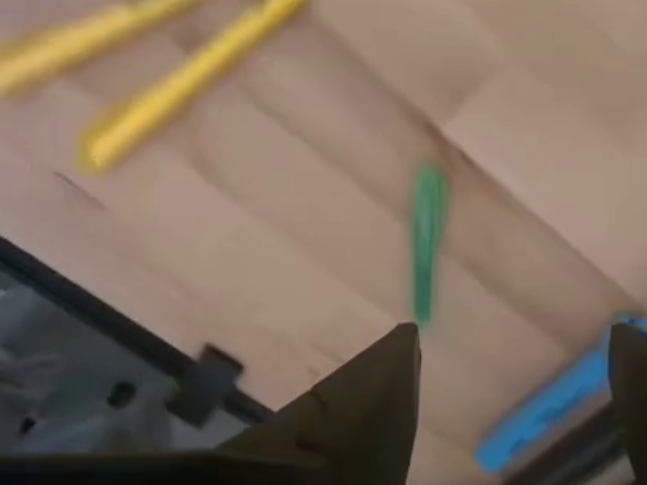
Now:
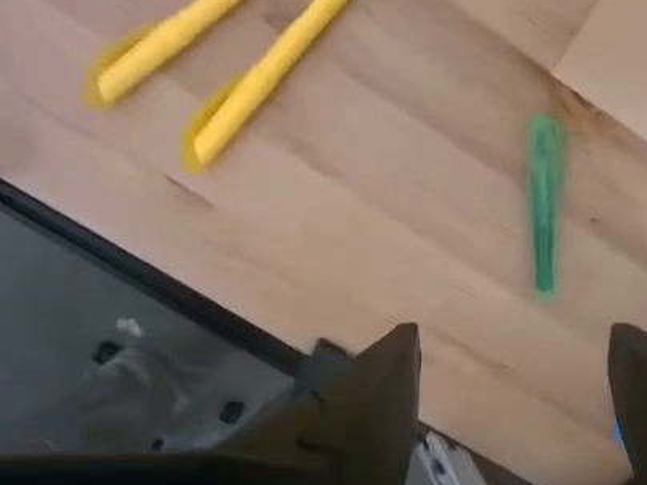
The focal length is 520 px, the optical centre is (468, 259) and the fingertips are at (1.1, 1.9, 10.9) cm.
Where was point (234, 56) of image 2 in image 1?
[142, 73]
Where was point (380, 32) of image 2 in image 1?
[289, 72]
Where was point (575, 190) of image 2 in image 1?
[454, 234]
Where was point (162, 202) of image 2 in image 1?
[52, 197]
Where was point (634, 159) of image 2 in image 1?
[508, 212]
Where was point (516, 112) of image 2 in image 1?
[406, 160]
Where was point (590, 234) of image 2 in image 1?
[464, 272]
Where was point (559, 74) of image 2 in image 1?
[447, 133]
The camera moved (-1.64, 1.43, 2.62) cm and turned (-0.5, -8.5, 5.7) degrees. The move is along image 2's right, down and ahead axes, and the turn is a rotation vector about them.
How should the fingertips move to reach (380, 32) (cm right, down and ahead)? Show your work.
In image 1: (289, 72)
Lens distortion: small
Without the rotation = (289, 72) rotated by (0.5, 8.5, -5.7) degrees = (354, 89)
Disparity in y = 89 − 32 = 57 px
Pixels from centre = 89 − 259 = -170 px
Depth = (focal length × move down − pixels from centre × move ahead) / disparity = (520 × 1.43 − (-170) × 2.62) / 57 = (743.6 − (-445.4)) / 57 = 1189 / 57 = 20.9 cm
Right of the camera = (x − centre x) × depth / focal length = (380 − 468) × 20.9 / 520 = -3.5 cm
Down from the camera = (y − centre y) × depth / focal length = (32 − 259) × 20.9 / 520 = -9.1 cm
Offset = (right, down, depth) − fingertips = (-3.5, -9.1, 20.9) − (1.1, 1.9, 10.9) = (-4.6, -11.0, 10.0) cm
If I closed now, would that point be between the fingertips? no
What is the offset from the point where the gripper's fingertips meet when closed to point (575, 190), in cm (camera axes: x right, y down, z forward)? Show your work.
In image 1: (454, 234)
Lens distortion: small
Without the rotation = (454, 234) rotated by (0.5, 8.5, -5.7) degrees = (529, 227)
Disparity in x = 529 − 575 = -46 px
Pixels from centre = 529 − 468 = 61 px
Depth = (focal length × move right − pixels from centre × move ahead) / disparity = (520 × (-1.64) − 61 × 2.62) / (-46) = (-852.8 − 159.82) / (-46) = -1012.62 / (-46) = 22.0 cm
Right of the camera = (x − centre x) × depth / focal length = (575 − 468) × 22.0 / 520 = 4.5 cm
Down from the camera = (y − centre y) × depth / focal length = (190 − 259) × 22.0 / 520 = -2.9 cm
Offset = (right, down, depth) − fingertips = (4.5, -2.9, 22.0) − (1.1, 1.9, 10.9) = (3.4, -4.8, 11.1) cm
If I closed now, would that point be between the fingertips? no
